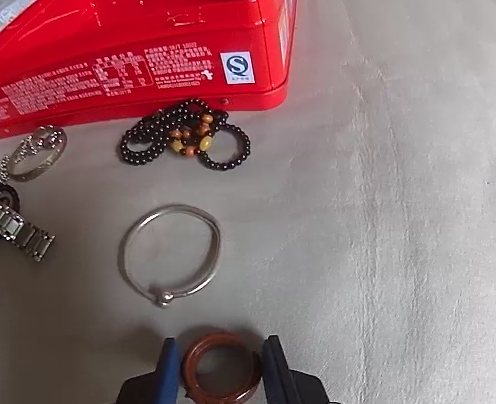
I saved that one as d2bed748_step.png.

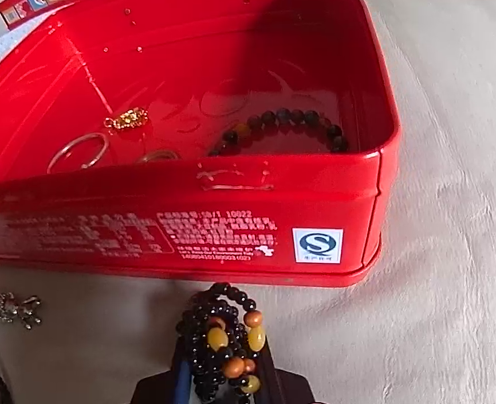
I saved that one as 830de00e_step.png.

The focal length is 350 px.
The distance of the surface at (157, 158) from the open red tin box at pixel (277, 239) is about 4 inches.
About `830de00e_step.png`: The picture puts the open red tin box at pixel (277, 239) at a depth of 4 inches.
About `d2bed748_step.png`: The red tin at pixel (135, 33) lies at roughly 6 inches from the camera.
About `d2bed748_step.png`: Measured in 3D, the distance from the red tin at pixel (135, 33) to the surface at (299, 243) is 5 inches.
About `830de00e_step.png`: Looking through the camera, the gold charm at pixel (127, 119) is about 8 inches away.
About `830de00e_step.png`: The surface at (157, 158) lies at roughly 7 inches from the camera.
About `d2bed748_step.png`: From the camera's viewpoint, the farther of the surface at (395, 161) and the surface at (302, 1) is the surface at (302, 1).
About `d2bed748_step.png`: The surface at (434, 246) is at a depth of 5 inches.
